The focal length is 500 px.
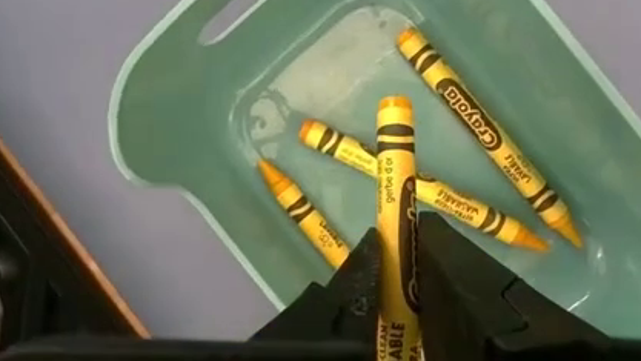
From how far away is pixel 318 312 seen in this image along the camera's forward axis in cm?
6.5

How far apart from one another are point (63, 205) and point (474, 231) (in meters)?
0.16

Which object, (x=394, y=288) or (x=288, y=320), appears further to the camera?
(x=394, y=288)

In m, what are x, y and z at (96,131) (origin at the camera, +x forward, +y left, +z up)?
(0.194, 0.087, 0.019)

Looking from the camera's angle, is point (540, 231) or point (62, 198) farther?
point (62, 198)

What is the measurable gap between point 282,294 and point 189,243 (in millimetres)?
56

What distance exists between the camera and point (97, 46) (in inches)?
7.40

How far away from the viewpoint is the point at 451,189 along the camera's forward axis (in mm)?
170

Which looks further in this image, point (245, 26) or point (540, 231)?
point (540, 231)

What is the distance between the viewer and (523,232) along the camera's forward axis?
16.7 centimetres

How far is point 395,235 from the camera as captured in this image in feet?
0.31

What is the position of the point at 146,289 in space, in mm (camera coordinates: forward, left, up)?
(204, 70, -44)

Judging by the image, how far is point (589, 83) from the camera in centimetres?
10.7

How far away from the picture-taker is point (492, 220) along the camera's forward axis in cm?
16.8

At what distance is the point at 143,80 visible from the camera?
5.14 inches

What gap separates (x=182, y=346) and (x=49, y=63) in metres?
0.19

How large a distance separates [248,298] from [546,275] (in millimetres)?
112
